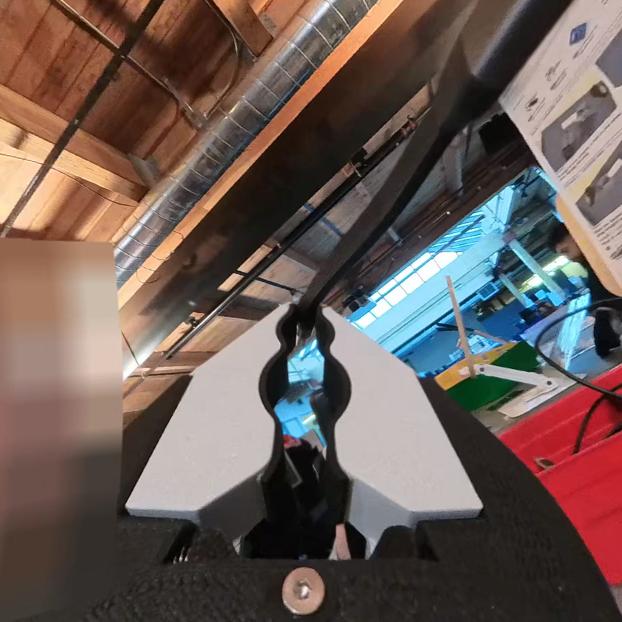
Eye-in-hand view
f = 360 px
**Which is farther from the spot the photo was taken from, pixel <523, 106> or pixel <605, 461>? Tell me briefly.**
Pixel <523, 106> sits farther back.

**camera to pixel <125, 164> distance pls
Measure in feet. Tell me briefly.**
Pixel <125, 164> sits about 8.6 ft away.

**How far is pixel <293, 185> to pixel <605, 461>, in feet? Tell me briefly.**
About 8.3 ft apart.

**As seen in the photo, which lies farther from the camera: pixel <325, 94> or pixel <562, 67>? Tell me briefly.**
Pixel <325, 94>, by depth.

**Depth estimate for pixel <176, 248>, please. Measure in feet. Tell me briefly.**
About 9.7 ft.

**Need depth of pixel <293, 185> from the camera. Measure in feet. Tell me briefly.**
8.5 ft, roughly.

